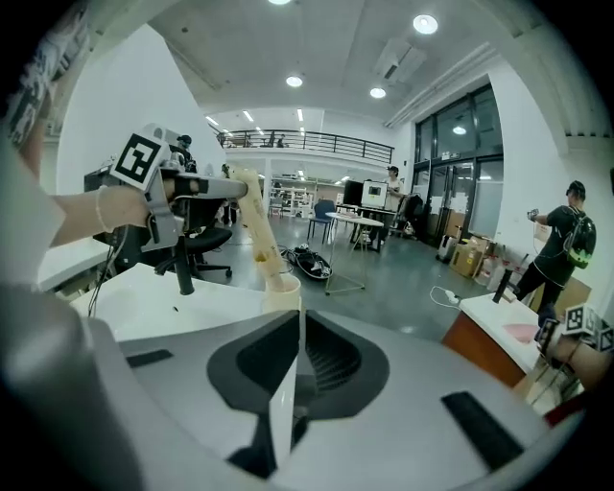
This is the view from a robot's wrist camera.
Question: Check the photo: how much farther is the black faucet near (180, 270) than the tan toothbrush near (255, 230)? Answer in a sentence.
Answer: The black faucet near (180, 270) sits deeper in the scene than the tan toothbrush near (255, 230), by 0.1m.

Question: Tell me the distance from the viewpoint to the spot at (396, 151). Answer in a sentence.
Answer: The camera is separated from the spot at (396, 151) by 4.8m.

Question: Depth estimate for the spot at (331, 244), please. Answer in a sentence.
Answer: By my estimate, the spot at (331, 244) is 2.8m from the camera.

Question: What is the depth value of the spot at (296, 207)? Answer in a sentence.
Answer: The estimated depth of the spot at (296, 207) from the camera is 6.2m.

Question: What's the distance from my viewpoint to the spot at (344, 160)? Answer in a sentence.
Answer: In this image, the depth of the spot at (344, 160) is roughly 5.3m.

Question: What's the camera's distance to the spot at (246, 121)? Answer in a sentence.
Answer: The range from the camera to the spot at (246, 121) is 5.5m.

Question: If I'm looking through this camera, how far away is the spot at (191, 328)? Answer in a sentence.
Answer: From where the picture was taken, the spot at (191, 328) is about 0.3m away.

